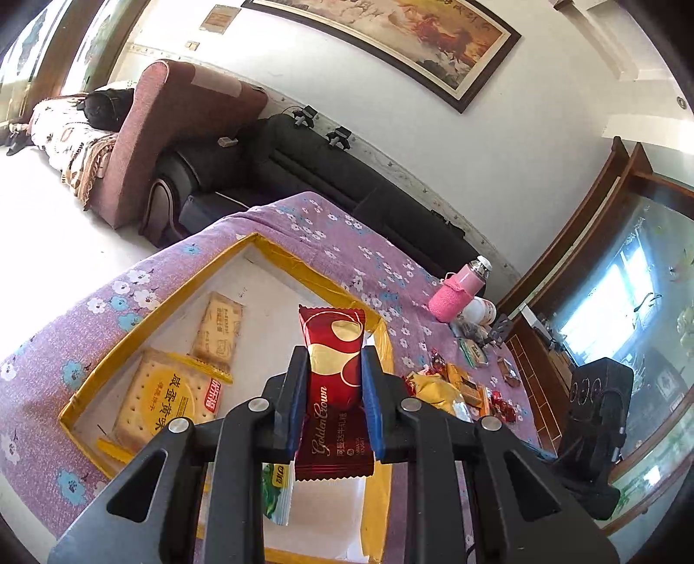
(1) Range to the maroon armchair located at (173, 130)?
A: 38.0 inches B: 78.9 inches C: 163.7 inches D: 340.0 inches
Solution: A
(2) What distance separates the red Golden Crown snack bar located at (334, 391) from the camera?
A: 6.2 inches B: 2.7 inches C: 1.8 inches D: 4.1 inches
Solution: D
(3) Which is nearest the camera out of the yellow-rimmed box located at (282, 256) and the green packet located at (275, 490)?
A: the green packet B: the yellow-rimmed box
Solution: A
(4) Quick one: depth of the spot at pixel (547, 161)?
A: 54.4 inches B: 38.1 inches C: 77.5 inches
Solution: A
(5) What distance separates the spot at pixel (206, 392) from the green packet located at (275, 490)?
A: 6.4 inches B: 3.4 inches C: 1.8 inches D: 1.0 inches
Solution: B
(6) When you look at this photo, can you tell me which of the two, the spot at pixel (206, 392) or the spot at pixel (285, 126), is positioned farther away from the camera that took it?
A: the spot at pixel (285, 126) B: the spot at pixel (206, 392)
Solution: A
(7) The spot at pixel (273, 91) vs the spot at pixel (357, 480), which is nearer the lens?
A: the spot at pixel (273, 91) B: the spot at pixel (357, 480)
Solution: B
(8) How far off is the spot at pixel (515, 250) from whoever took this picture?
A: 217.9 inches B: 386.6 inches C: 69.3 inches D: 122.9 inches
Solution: C
